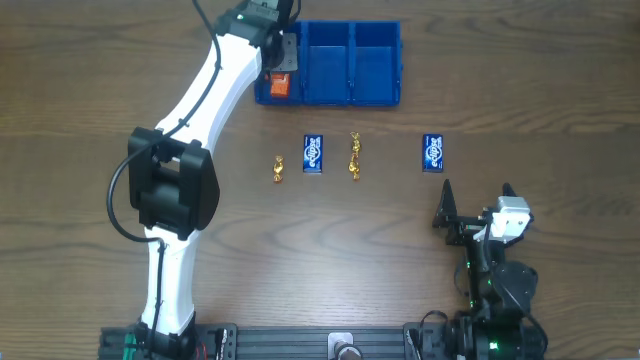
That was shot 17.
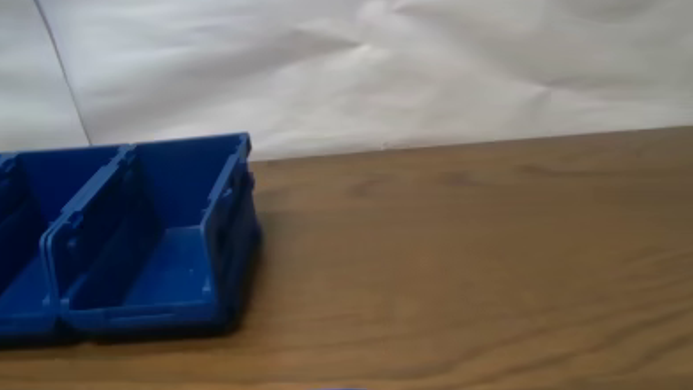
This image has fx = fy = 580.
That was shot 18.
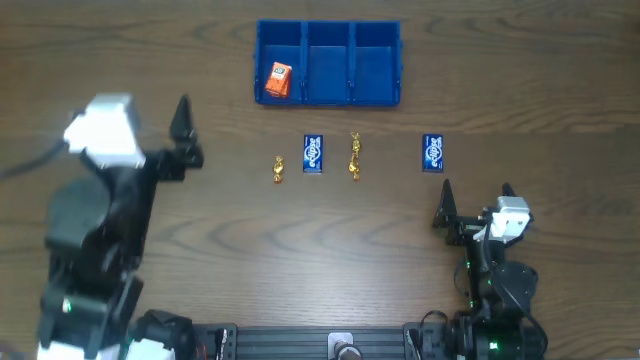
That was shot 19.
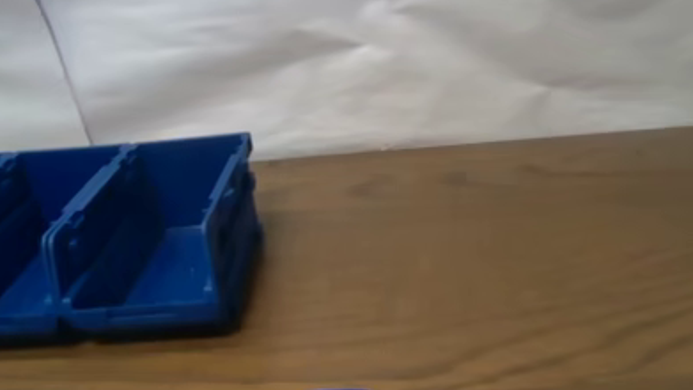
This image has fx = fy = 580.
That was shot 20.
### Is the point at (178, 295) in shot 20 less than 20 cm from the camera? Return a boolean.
false

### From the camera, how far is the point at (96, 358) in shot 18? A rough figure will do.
~37 cm

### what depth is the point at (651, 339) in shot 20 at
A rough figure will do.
~33 cm

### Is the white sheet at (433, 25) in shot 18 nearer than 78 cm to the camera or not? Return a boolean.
true

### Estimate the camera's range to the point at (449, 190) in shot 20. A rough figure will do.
~53 cm

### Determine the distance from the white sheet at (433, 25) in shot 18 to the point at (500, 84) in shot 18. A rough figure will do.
~9 cm

